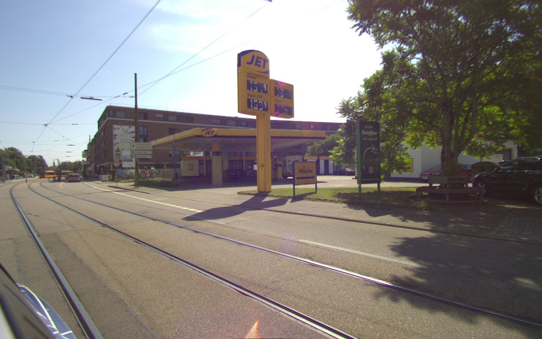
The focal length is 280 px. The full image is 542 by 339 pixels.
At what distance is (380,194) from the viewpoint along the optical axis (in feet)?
39.7

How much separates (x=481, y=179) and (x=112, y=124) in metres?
74.0

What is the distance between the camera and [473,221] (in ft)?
23.9

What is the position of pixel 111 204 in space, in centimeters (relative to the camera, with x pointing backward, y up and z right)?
(-1415, -175, -783)

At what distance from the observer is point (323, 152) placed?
63.9m

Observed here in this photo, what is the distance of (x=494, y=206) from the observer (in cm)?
937

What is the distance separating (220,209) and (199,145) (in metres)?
26.8

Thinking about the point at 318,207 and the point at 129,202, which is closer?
the point at 318,207

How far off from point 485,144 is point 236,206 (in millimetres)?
12956

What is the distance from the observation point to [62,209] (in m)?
12.1

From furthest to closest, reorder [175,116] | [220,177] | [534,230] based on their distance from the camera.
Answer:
[175,116] → [220,177] → [534,230]

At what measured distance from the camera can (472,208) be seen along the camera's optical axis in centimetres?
895

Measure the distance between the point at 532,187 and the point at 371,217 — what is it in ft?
20.7

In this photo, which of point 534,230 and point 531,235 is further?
point 534,230

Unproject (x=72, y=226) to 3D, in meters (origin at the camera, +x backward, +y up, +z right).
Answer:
(-8.18, -1.62, -5.64)

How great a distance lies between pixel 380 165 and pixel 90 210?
40.0ft

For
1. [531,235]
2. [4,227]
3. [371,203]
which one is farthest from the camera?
[371,203]

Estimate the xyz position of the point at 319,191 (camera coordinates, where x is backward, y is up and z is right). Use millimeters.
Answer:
(-14818, -1193, 2796)

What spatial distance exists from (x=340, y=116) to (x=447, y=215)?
315 inches

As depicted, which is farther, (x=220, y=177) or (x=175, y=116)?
(x=175, y=116)

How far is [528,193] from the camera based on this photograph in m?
10.2

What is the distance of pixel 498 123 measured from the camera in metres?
13.9

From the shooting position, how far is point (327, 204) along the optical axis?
11405 millimetres
